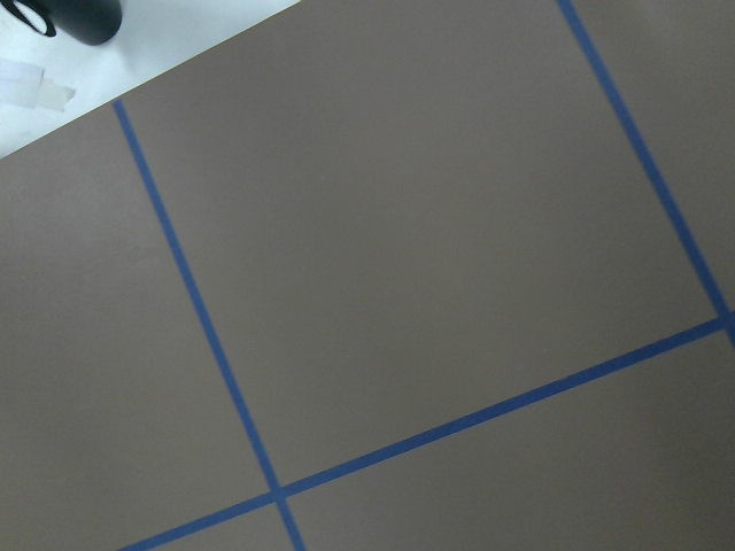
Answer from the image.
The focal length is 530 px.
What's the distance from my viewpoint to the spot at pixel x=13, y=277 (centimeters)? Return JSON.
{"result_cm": 51.4}

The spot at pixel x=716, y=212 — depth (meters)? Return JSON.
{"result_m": 0.420}

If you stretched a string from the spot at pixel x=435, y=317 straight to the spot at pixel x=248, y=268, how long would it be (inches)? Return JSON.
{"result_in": 6.8}

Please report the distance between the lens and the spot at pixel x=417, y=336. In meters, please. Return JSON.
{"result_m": 0.456}

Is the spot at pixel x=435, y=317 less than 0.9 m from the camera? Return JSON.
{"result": true}

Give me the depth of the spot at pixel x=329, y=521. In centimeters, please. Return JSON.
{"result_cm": 45.1}

